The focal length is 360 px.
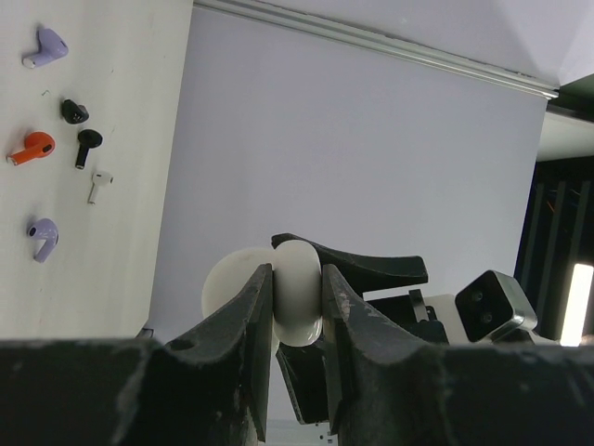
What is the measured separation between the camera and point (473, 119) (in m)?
0.917

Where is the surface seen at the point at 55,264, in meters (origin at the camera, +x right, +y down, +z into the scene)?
(-0.190, 0.032, 0.274)

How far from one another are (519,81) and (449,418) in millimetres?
1096

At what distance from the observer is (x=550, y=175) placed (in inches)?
85.27

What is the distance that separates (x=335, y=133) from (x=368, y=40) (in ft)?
0.738

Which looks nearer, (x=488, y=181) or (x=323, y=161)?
(x=323, y=161)

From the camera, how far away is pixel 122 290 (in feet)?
1.631

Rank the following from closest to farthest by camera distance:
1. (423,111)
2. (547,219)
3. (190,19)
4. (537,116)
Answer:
(190,19) < (423,111) < (537,116) < (547,219)

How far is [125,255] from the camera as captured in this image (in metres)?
0.488

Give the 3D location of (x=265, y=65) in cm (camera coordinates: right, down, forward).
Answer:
(-8.2, -34.9, 80.5)

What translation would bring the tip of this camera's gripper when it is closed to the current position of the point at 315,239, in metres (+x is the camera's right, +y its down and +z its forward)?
(0.032, 0.021, 0.708)

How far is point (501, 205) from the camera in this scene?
37.69 inches

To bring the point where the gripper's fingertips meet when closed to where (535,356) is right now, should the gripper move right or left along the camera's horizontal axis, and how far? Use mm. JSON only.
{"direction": "right", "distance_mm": 24}

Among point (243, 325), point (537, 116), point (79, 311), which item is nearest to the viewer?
point (243, 325)

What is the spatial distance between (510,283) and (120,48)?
0.396 meters

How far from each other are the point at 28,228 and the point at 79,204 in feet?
0.261

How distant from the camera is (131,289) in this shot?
550 mm

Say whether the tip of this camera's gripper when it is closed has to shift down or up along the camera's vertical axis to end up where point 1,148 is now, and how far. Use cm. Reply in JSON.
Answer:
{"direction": "up", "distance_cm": 5.9}

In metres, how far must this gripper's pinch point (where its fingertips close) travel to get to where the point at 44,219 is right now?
0.192

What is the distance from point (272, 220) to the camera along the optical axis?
834 millimetres

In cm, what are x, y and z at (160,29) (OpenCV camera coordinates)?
(-19.4, -26.3, 48.8)

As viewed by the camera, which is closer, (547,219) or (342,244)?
(342,244)

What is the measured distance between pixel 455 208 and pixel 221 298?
884mm

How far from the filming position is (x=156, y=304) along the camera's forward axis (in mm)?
794

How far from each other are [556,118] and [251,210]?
1.444 metres

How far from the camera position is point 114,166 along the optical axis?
1.257 ft
